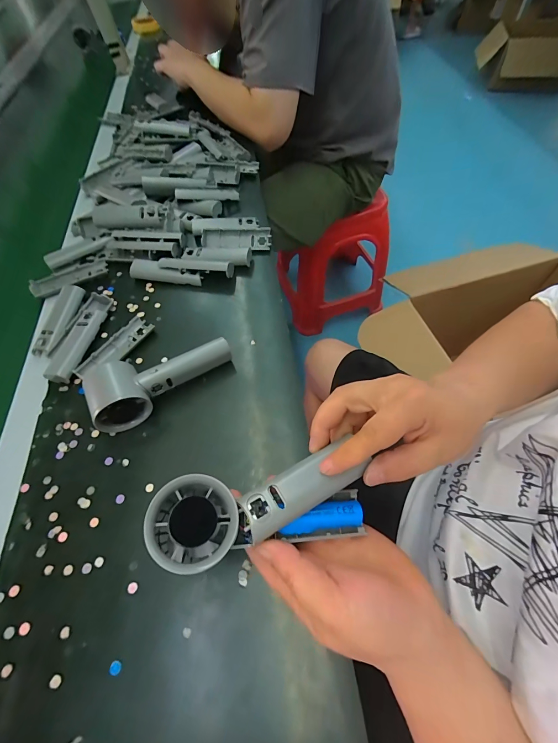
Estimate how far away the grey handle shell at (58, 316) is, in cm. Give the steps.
Endpoints: (75, 285), (41, 355)
Physical size ~ 10.3 cm
Apparent size = sqrt((75 - 41)**2 + (355 - 285)**2) = 78 px
Focal length ~ 320 px
Distance from the camera = focal length * physical size / apparent size = 320 * 10.3 / 78 = 42.3 cm
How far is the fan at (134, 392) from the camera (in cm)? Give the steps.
Endpoints: (86, 402), (231, 358)
Physical size ~ 16.8 cm
Apparent size = sqrt((231 - 86)**2 + (402 - 358)**2) = 152 px
Distance from the camera = focal length * physical size / apparent size = 320 * 16.8 / 152 = 35.4 cm
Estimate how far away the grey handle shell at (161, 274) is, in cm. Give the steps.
Endpoints: (130, 267), (201, 280)
Physical size ~ 10.3 cm
Apparent size = sqrt((201 - 130)**2 + (280 - 267)**2) = 72 px
Distance from the camera = focal length * physical size / apparent size = 320 * 10.3 / 72 = 45.8 cm
